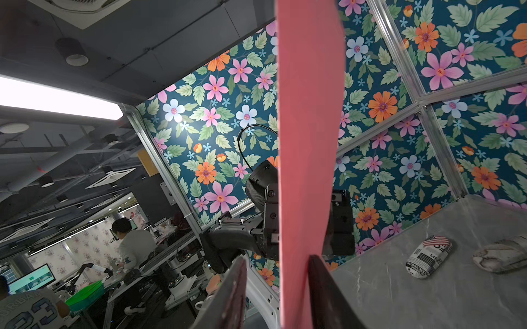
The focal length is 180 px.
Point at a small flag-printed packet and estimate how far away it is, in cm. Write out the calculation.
Location: (427, 257)
Edges: (411, 275), (446, 237)
Size in pixels = sqrt((446 - 411)^2 + (275 - 237)^2) = 52 px
Physical size: about 16.7 cm
Depth = focal length * physical size / size in pixels = 180 * 16.7 / 52 = 57.8 cm
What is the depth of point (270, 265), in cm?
81.0
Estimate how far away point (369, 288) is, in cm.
60.6
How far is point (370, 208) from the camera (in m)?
0.800
